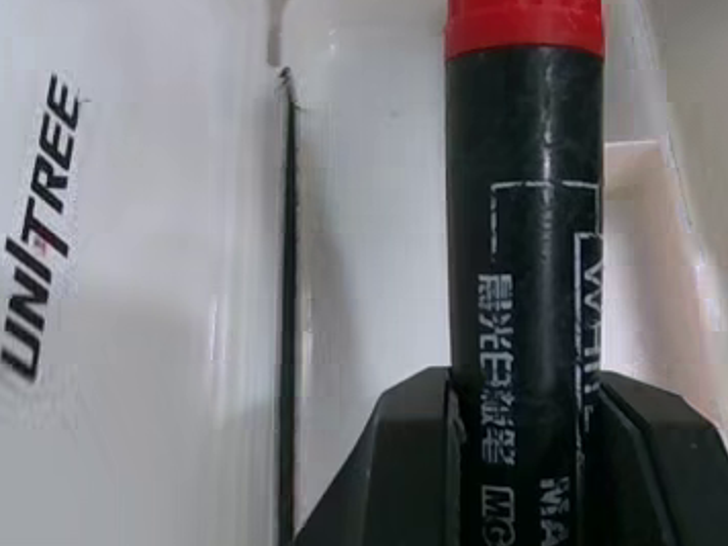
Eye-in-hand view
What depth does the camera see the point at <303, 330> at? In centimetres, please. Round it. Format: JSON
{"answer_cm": 17}
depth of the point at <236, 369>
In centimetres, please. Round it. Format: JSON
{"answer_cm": 15}
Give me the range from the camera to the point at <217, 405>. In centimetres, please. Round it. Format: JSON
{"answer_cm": 15}
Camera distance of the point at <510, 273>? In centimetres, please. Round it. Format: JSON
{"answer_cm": 9}
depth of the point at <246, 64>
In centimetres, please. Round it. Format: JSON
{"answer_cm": 19}
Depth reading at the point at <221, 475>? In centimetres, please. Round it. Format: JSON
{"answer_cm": 14}
